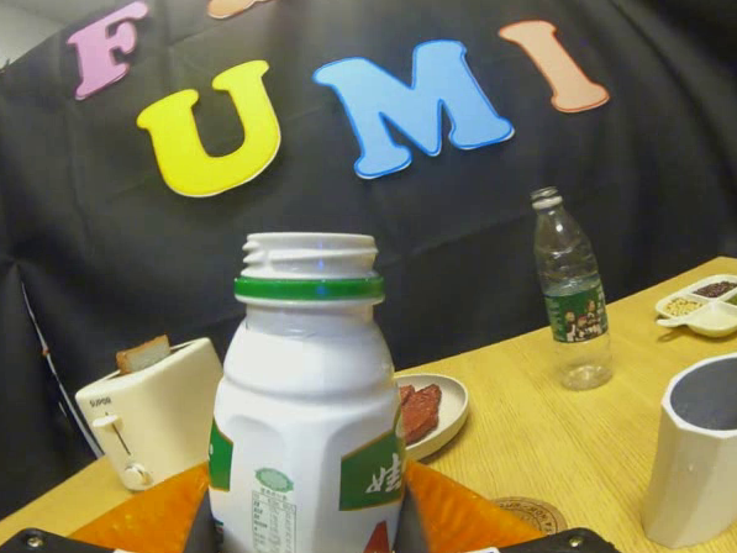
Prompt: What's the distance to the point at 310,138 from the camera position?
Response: 72.3 cm

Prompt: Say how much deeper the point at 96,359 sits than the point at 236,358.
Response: 63.4 cm

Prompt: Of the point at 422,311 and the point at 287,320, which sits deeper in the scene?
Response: The point at 422,311

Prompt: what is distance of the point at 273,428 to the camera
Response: 8.7 cm

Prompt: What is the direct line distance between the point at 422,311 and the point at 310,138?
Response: 42.3 cm

